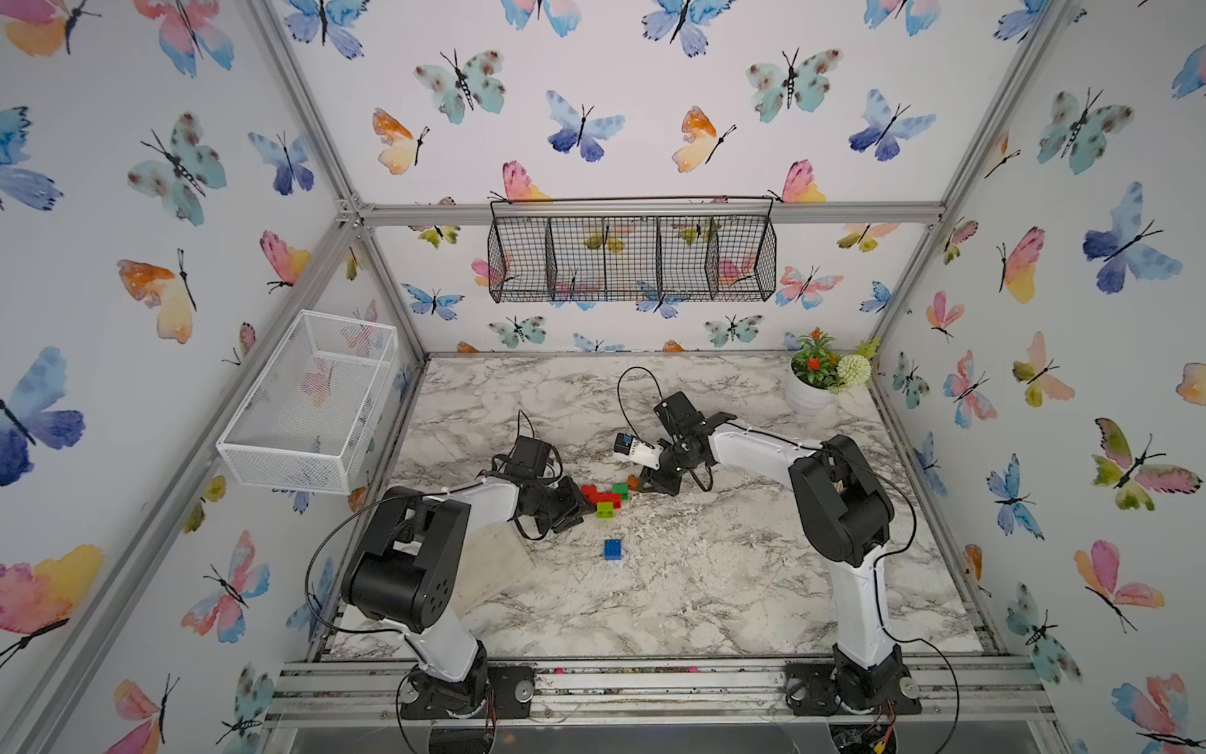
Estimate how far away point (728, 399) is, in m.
1.14
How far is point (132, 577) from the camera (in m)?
0.49
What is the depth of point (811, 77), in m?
0.80
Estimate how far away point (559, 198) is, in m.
0.96
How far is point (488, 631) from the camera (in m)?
0.82
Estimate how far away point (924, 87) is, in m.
0.81
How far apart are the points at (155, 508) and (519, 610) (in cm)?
52.4
